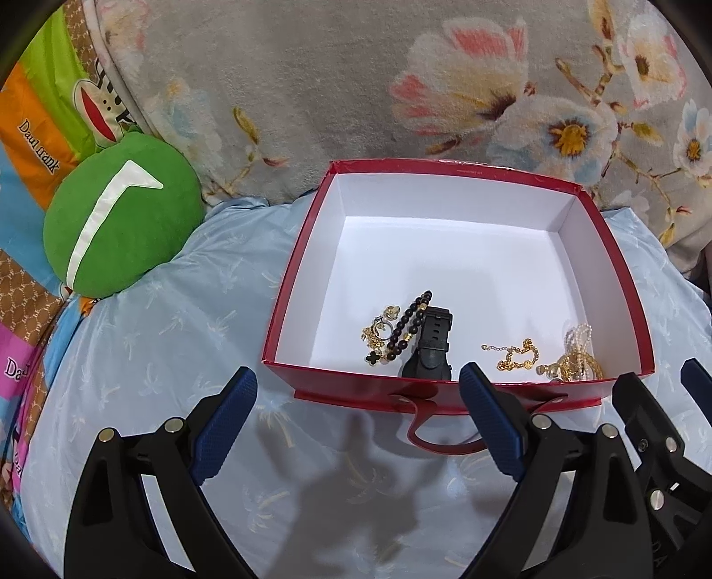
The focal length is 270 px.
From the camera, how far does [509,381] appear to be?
22.2cm

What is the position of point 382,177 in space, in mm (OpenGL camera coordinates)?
(31, 133, -309)

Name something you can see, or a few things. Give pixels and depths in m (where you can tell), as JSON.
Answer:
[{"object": "thin gold chain", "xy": [516, 356]}, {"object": "black bead bracelet", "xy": [406, 327]}, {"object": "black watch", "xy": [429, 351], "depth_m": 0.218}, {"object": "gold charm bracelet", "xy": [378, 332]}, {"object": "pale blue bedsheet", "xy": [177, 356], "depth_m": 0.274}, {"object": "green cushion", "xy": [120, 219]}]

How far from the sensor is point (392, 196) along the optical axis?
330 millimetres

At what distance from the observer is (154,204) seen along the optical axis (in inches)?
14.81

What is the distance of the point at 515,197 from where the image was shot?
29.0cm

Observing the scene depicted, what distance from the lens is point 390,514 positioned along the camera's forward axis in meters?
0.162

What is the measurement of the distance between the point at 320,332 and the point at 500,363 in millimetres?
185

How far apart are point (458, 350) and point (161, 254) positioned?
0.499 meters

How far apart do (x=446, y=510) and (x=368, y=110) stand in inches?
17.48

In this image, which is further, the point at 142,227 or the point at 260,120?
the point at 142,227

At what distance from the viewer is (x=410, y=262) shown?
0.315 meters

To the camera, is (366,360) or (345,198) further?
(345,198)

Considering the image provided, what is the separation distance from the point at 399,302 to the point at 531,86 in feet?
1.076

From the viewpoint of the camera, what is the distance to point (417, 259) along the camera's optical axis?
1.037 ft

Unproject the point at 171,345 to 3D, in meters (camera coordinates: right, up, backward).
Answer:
(-0.235, -0.071, -0.285)

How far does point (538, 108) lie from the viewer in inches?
9.45

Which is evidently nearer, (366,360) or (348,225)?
(366,360)
